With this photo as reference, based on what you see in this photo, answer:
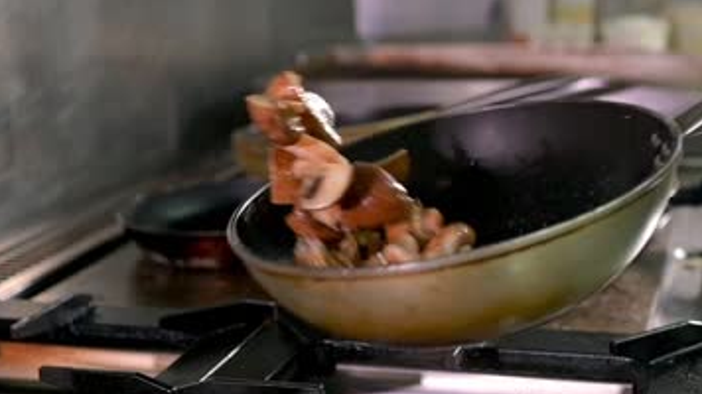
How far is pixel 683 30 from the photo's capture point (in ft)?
6.33

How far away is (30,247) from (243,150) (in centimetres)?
23

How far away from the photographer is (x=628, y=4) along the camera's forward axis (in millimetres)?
2171

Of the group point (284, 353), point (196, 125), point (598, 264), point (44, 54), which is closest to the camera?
point (598, 264)

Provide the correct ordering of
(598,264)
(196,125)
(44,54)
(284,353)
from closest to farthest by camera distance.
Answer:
(598,264), (284,353), (44,54), (196,125)

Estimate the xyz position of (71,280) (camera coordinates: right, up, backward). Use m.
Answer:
(-0.23, -0.07, -1.06)

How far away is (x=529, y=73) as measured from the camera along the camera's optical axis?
1502mm

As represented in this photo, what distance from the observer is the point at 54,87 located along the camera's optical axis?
1171mm

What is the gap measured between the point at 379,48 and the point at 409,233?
0.93m

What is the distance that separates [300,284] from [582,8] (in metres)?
1.53

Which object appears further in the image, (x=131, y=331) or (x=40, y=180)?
(x=40, y=180)

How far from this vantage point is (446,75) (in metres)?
1.54

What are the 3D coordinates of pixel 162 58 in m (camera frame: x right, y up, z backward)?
(-0.20, 0.15, -1.37)

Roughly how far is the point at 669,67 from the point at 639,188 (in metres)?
0.83

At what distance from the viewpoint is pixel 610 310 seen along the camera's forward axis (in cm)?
92

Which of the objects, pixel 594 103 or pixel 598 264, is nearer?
pixel 598 264

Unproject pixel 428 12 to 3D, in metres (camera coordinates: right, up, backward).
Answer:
(0.14, 0.32, -2.24)

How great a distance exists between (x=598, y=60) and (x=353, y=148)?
2.41ft

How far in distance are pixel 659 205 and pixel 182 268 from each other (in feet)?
1.64

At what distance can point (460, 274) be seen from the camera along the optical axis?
0.63 metres

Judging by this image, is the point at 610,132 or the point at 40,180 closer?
the point at 610,132

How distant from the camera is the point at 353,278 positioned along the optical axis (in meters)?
0.63

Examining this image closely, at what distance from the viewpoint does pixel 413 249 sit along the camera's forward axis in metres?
0.71
